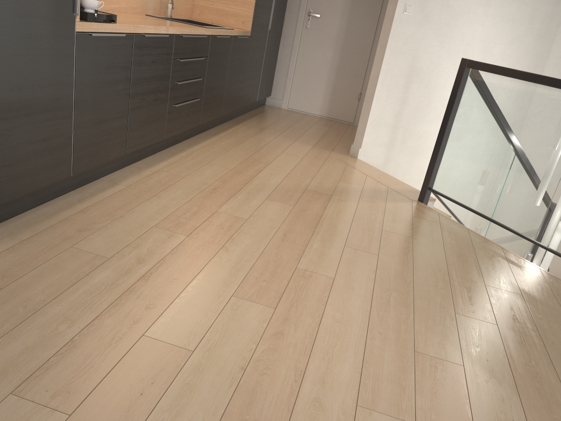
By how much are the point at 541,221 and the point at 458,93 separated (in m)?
0.98

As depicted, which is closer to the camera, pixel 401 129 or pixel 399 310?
pixel 399 310

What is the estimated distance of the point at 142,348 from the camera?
1.54 metres

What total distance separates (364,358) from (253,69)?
3832mm

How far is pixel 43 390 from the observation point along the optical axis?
132 cm

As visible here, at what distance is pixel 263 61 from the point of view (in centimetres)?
522

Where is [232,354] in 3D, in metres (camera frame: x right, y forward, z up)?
(-0.16, 1.59, -0.47)

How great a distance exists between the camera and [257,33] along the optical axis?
477cm

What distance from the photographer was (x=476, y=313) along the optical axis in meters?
2.14

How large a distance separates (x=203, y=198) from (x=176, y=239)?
1.86 feet

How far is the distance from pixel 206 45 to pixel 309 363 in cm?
274

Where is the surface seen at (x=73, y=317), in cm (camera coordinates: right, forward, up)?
(-69, 162, -36)

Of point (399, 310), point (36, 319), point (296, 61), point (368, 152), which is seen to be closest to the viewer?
point (36, 319)

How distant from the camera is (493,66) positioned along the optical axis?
2.95m

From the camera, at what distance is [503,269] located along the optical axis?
2.64m

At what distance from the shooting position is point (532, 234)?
9.24 feet

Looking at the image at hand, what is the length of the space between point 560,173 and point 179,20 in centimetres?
314

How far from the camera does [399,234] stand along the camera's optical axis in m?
2.83

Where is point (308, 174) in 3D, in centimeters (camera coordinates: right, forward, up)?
(21, 361, 27)

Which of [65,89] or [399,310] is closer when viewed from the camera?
[399,310]

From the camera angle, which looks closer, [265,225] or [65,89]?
[65,89]

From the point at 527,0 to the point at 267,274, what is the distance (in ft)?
13.5

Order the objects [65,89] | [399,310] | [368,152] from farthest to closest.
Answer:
[368,152]
[65,89]
[399,310]
